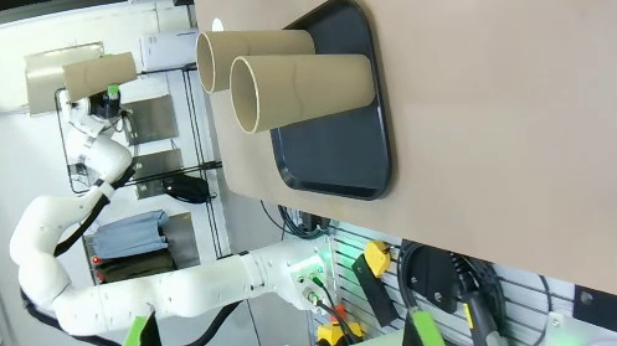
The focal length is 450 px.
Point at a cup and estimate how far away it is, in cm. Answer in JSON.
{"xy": [279, 91], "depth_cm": 45.8}
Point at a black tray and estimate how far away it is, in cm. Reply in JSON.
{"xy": [335, 155], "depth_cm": 64.8}
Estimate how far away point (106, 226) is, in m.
3.992
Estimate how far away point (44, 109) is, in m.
3.867
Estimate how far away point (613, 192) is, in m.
0.270
